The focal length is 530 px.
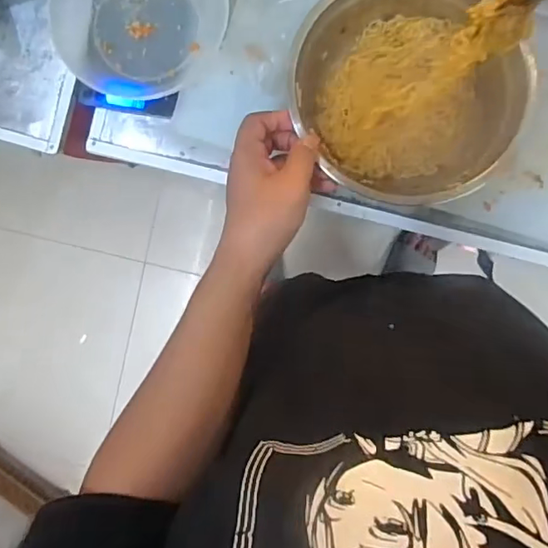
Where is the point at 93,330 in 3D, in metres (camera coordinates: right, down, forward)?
(-0.555, 0.168, 1.600)

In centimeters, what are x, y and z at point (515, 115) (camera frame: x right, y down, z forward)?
(21.3, -14.4, 48.0)

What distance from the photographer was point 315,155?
45.6 centimetres

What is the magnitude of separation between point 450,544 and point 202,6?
0.49 m

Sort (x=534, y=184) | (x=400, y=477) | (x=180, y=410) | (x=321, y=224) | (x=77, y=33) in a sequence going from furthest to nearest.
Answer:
(x=321, y=224)
(x=534, y=184)
(x=77, y=33)
(x=180, y=410)
(x=400, y=477)

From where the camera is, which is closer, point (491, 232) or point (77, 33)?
point (77, 33)

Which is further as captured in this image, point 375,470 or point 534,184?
point 534,184

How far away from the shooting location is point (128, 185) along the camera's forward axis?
1.39 m

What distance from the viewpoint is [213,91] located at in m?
0.53

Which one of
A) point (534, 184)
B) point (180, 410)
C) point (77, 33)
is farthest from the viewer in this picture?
point (534, 184)

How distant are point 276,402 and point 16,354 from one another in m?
1.25

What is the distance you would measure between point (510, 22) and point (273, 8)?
273mm

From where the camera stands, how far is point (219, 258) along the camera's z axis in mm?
424

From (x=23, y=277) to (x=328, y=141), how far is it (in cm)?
126.7

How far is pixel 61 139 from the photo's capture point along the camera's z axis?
1.828 feet

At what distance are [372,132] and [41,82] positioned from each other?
364mm

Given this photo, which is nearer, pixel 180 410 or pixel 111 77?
pixel 180 410

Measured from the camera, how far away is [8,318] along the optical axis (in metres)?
1.56

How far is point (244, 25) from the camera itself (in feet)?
1.66

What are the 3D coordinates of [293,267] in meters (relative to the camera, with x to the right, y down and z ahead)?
(0.045, -0.024, 1.392)

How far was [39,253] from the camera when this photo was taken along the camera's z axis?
1480 millimetres

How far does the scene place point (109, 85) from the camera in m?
0.51

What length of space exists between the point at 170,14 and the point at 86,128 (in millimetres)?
156
